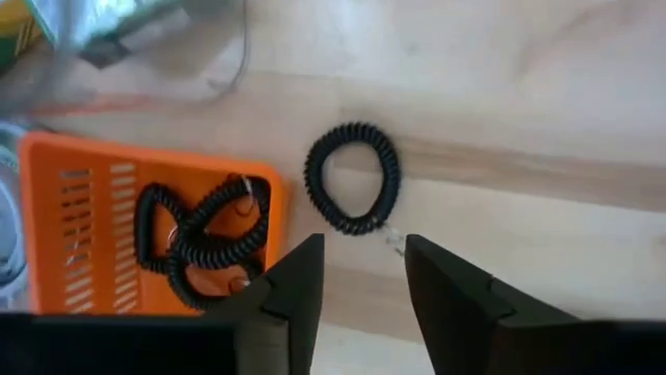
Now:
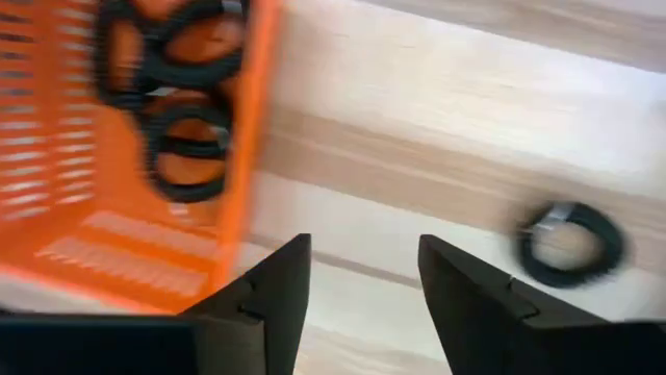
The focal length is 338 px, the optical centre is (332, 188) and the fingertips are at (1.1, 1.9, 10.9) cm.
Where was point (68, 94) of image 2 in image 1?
[120, 262]
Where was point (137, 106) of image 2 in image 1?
[177, 269]
